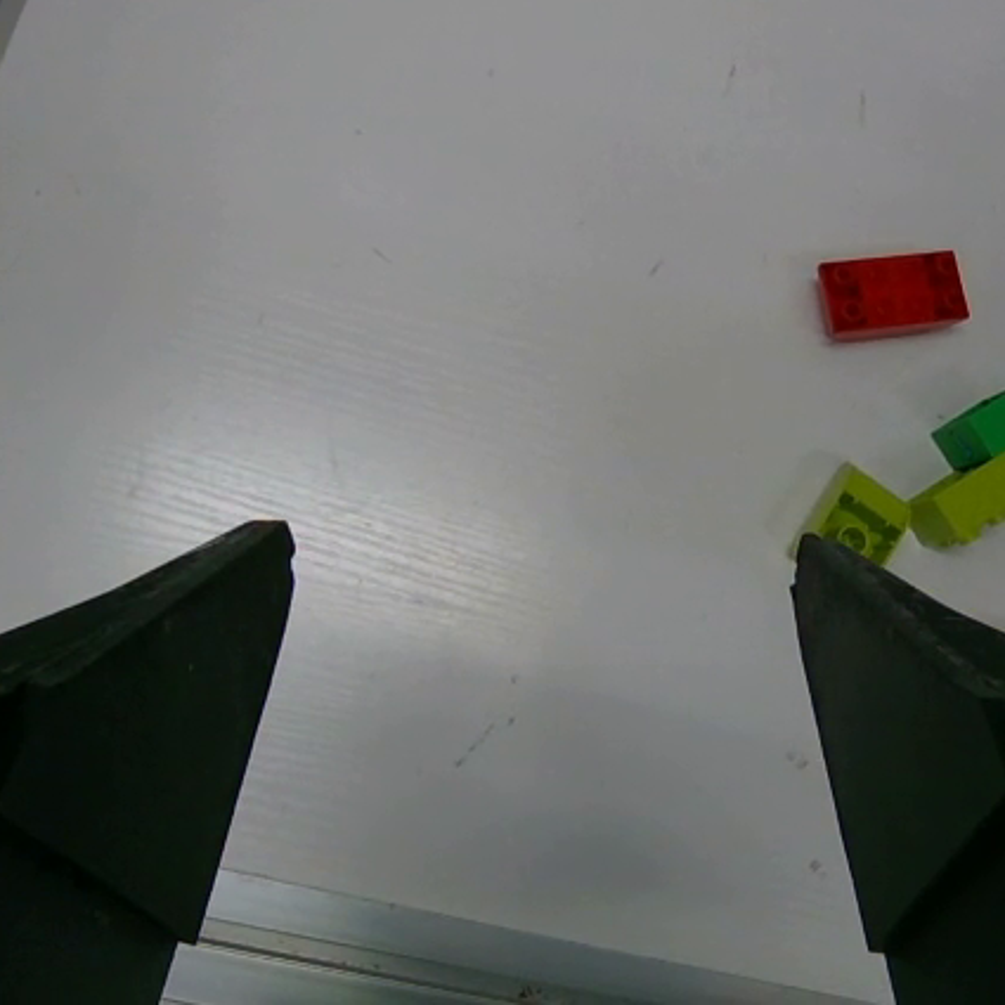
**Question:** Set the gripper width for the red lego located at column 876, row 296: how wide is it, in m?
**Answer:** About 0.034 metres.

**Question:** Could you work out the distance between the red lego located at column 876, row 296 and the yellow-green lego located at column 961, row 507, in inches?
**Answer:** About 3.7 inches, straight-line.

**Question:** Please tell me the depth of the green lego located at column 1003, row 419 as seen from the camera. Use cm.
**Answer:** 37.7 centimetres from the camera.

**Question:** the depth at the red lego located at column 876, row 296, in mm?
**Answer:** The red lego located at column 876, row 296 sits about 395 millimetres away.

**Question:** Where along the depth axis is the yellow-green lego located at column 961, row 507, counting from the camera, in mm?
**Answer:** Approximately 368 millimetres.

